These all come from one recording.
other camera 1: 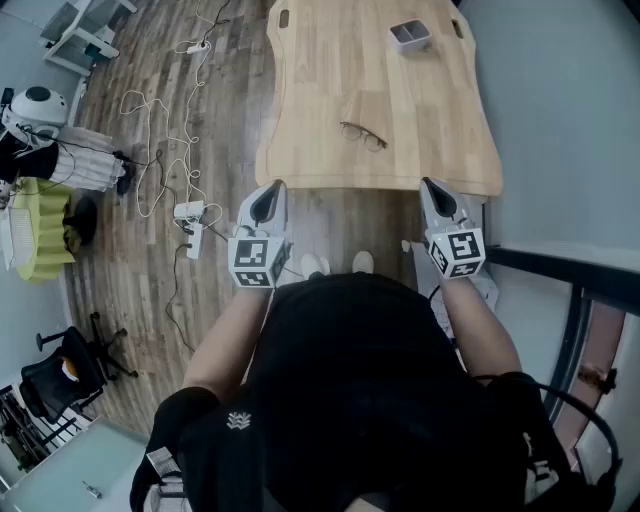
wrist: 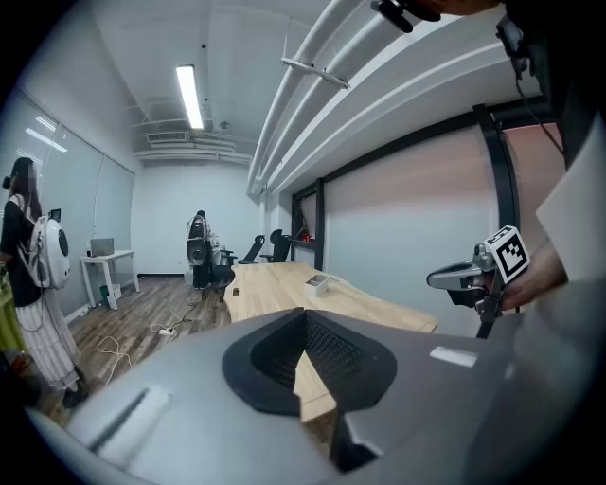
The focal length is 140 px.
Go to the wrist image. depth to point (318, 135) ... 1.21 meters.
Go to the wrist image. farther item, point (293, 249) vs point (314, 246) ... Point (293, 249).
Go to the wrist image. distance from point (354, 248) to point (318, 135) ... 1.19 meters.
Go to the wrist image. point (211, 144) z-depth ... 2.56 meters.
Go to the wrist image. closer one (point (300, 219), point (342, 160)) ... Point (342, 160).
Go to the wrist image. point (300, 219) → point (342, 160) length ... 1.54 meters.
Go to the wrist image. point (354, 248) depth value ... 1.42 meters.
